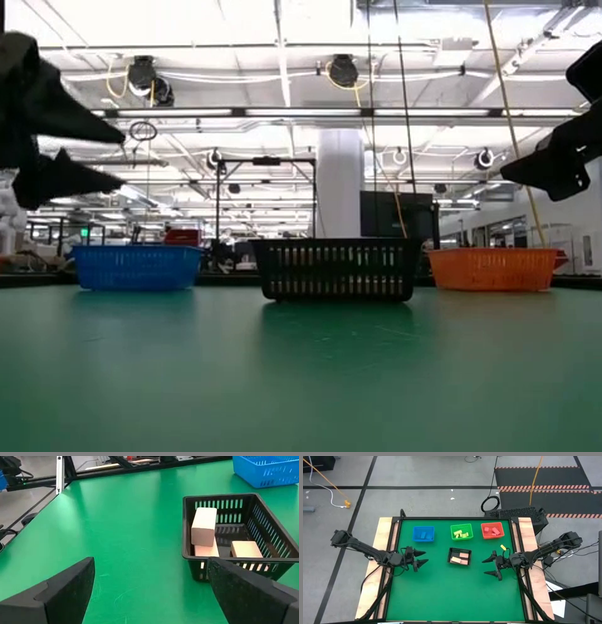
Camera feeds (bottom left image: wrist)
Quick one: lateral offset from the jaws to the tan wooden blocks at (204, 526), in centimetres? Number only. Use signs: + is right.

8.0

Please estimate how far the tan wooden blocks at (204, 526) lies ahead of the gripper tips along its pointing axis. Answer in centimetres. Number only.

12.7

